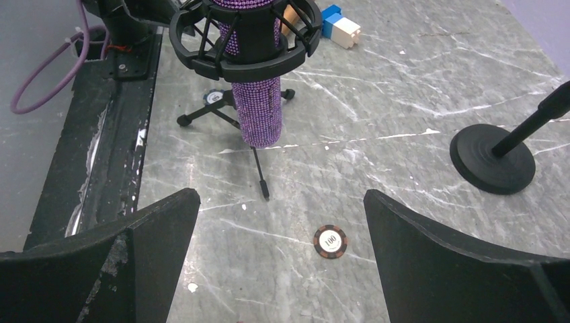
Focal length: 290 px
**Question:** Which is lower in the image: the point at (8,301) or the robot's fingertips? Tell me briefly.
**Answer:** In the image, the point at (8,301) appears lower than the robot's fingertips.

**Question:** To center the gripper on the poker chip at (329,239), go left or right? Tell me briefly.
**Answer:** Looks like right.

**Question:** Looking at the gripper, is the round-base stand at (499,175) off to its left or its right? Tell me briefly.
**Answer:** Right, judging by the image.

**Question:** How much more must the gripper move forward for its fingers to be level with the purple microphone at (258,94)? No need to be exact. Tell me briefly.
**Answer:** About 10 centimeters.

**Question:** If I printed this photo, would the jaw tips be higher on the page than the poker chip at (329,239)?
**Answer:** Yes.

